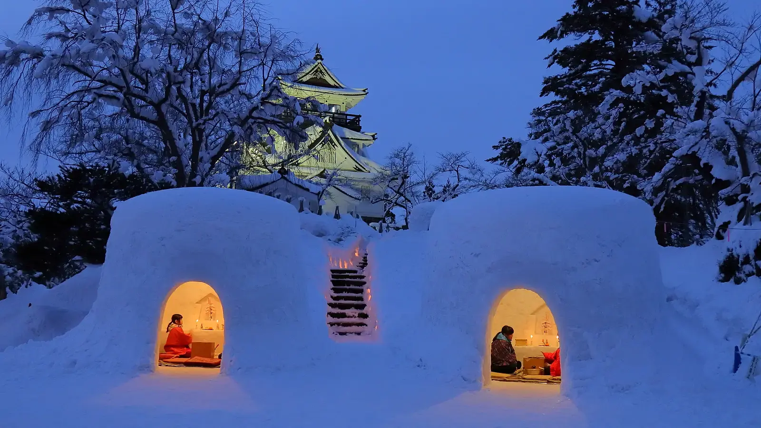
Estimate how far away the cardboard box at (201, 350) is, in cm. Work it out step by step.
Endpoints: (191, 349), (215, 349)
True size ≈ 38.2 cm
Apparent size = 215 - 191 = 24 px
Focal length ≈ 600 px
Depth = focal length × true size / apparent size = 600 × 38.2 / 24 = 955.0 cm
